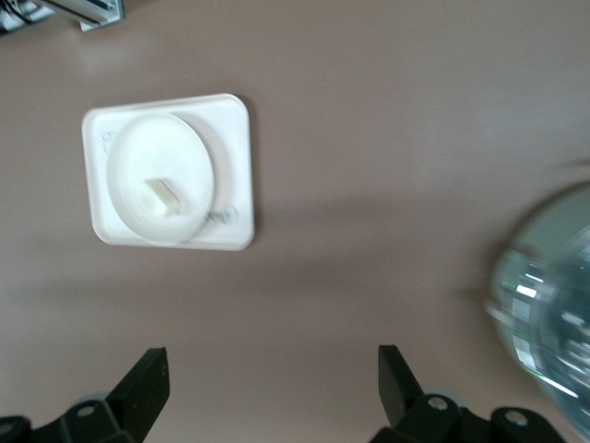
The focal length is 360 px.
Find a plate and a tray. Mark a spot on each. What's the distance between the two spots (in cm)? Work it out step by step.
Plate: pixel (175, 152), depth ≈ 54.6 cm
Tray: pixel (235, 166), depth ≈ 51.4 cm
Difference in the image plane ≈ 10.1 cm
Depth difference = 54.6 - 51.4 = 3.2 cm
Distance = √(difference in the image plane² + depth difference²) = √(10.1² + 3.2²) = 10.6 cm
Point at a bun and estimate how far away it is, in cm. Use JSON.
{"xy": [161, 196], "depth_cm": 53.9}
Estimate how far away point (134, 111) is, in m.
0.562
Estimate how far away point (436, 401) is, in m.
0.104
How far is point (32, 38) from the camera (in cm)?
61.3
